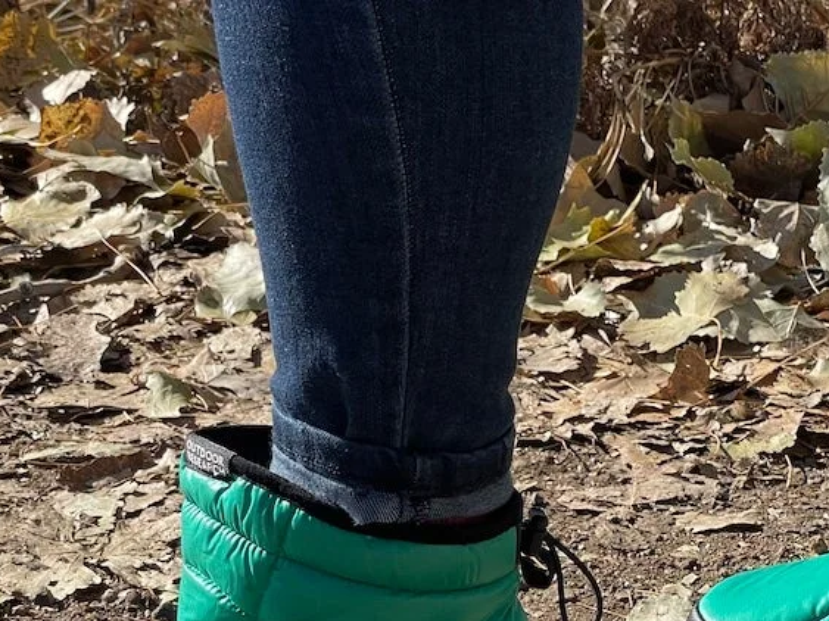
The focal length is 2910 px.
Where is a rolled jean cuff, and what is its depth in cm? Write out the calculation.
Position in the image: (392, 476)
Endpoints: (271, 458), (513, 492)
Size in the image = √((513 − 271)² + (492 − 458)²) = 244 px
True size ≈ 9.4 cm
Distance from the camera = focal length × true size / size in the image = 2910 × 9.4 / 244 = 112.1 cm
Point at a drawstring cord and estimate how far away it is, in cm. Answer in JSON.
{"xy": [552, 573], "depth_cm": 122.7}
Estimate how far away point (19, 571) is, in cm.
152.8
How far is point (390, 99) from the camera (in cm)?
103.5
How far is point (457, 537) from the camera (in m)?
1.132
